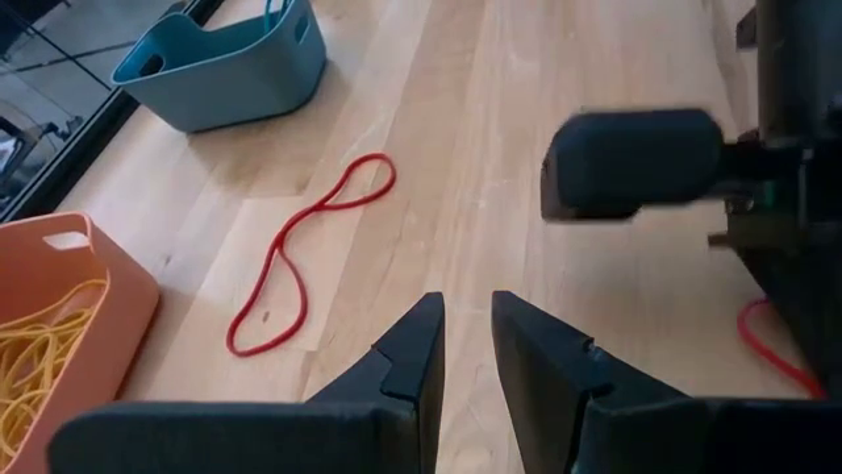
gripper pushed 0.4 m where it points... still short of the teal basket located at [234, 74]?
Nope

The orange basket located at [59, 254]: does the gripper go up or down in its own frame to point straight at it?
Down

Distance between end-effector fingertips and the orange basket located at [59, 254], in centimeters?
26.8 cm

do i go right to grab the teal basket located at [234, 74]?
Nope

